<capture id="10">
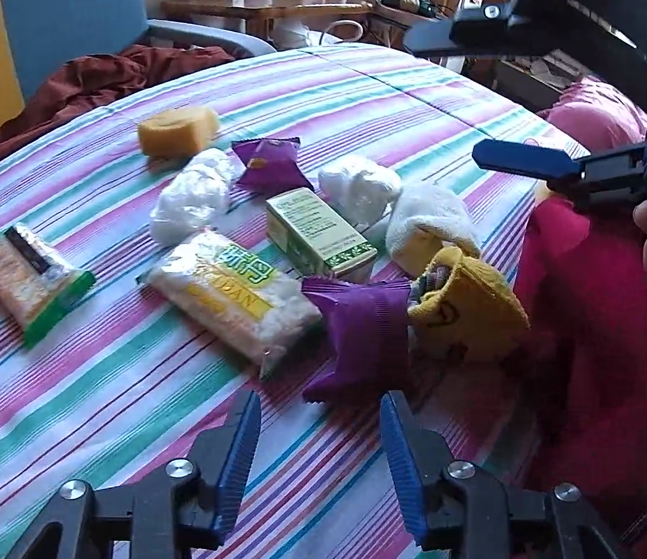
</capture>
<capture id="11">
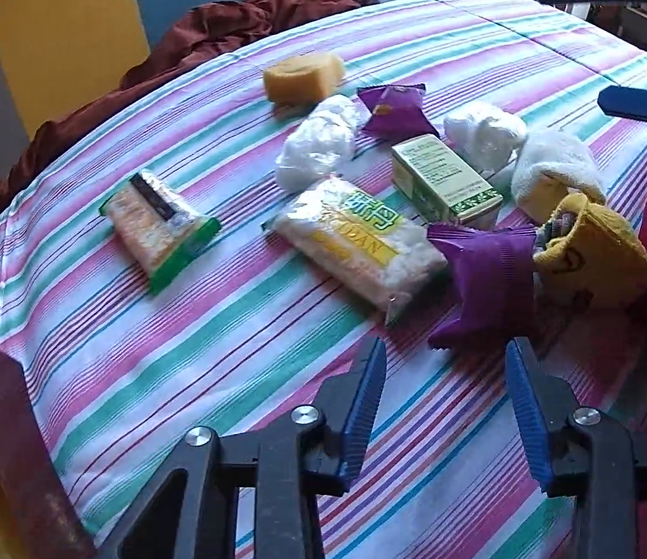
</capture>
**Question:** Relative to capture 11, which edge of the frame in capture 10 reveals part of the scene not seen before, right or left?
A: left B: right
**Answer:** B

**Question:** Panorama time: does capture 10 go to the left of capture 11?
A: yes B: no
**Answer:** B

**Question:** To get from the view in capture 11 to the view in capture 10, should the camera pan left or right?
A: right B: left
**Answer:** A

